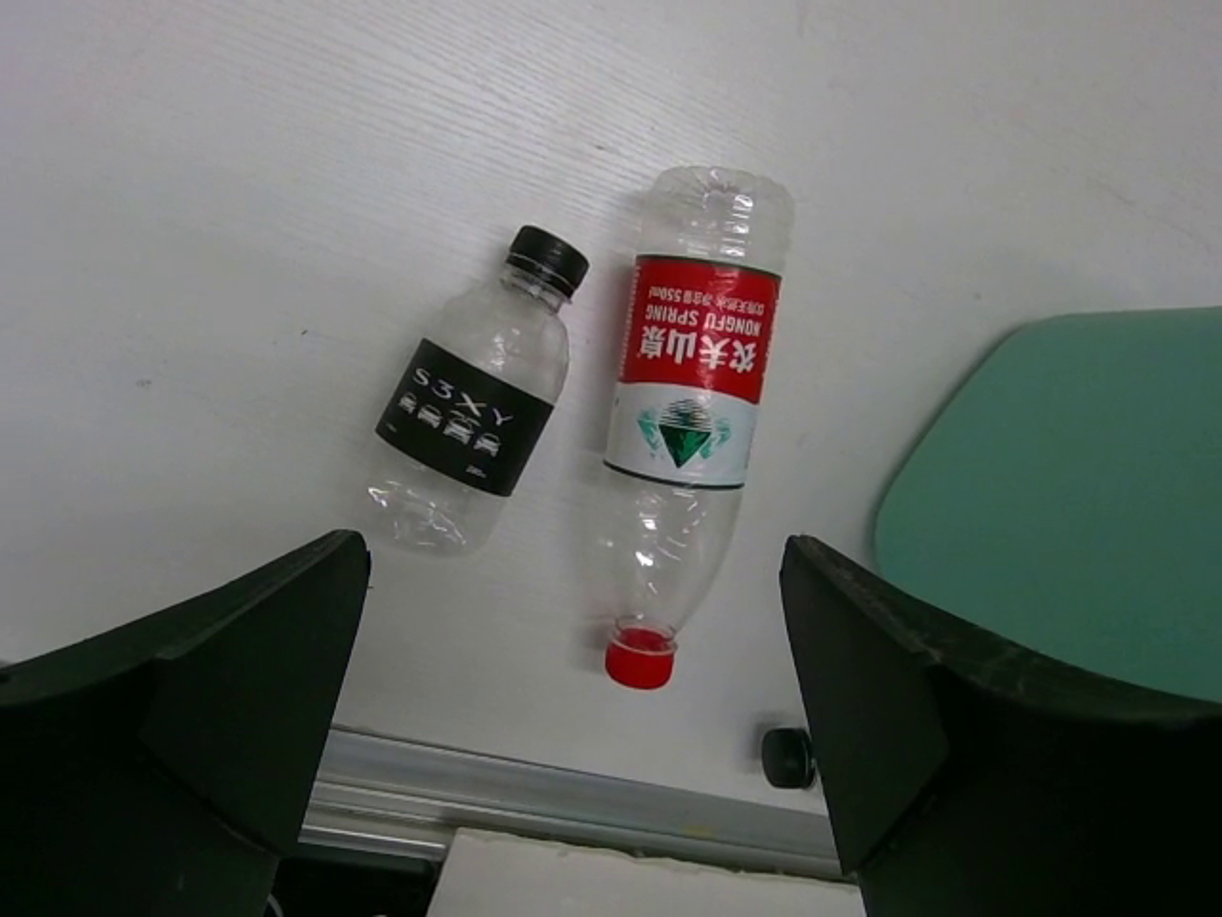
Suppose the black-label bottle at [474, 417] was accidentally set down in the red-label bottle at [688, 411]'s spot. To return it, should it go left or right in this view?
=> Left
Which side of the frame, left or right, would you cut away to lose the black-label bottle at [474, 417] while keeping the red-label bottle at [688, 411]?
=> Left
